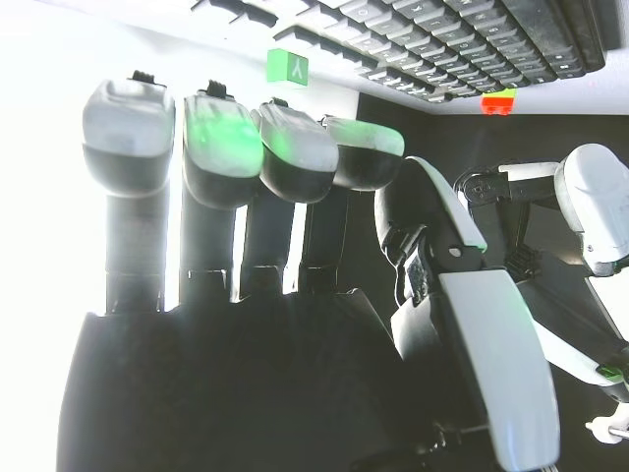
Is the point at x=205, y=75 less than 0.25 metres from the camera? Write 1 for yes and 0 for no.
0
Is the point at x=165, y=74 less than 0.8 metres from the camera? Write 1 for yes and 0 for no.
1
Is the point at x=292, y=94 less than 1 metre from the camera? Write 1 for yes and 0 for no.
1
